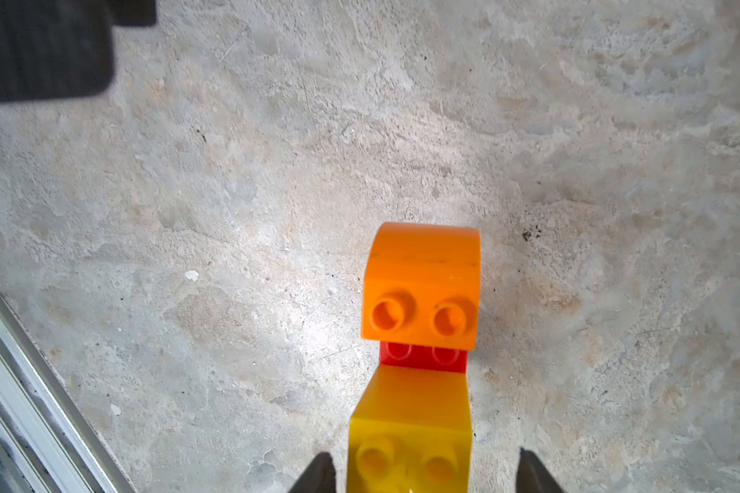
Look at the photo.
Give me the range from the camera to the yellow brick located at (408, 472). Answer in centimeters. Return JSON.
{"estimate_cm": 9.4}

